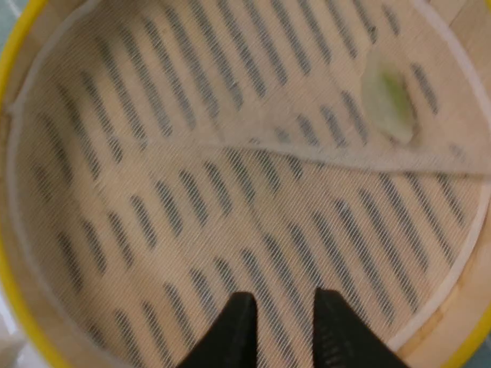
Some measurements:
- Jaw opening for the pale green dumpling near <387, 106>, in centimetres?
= 2.5
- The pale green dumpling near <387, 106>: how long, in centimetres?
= 5.4
